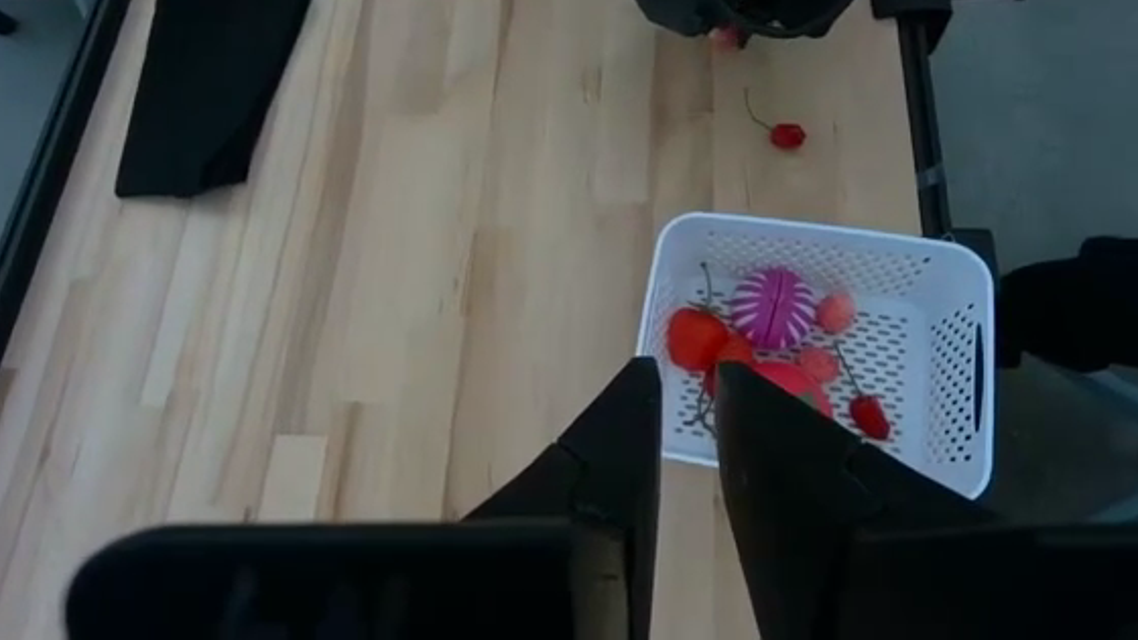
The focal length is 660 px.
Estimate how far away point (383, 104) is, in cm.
57.3
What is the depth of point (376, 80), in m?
0.583
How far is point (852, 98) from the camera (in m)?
0.524
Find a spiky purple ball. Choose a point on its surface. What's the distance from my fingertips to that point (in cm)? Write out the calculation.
Where the fingertips would meet: pixel (687, 396), depth ≈ 11.0 cm
Spiky purple ball: pixel (773, 305), depth ≈ 42.6 cm
Forward = object depth - fingertip depth = 42.6 - 11.0 = 31.6 cm
Right of the fingertips ≈ 8.5 cm
Down from the fingertips ≈ -0.3 cm
Distance = √(forward² + right² + down²) = √(31.6² + 8.5² + (-0.3)²) = 32.7 cm
